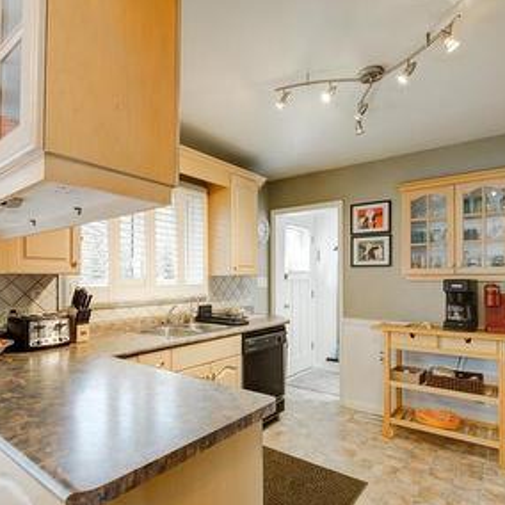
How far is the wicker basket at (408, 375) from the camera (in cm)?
281.2
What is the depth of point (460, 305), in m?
2.650
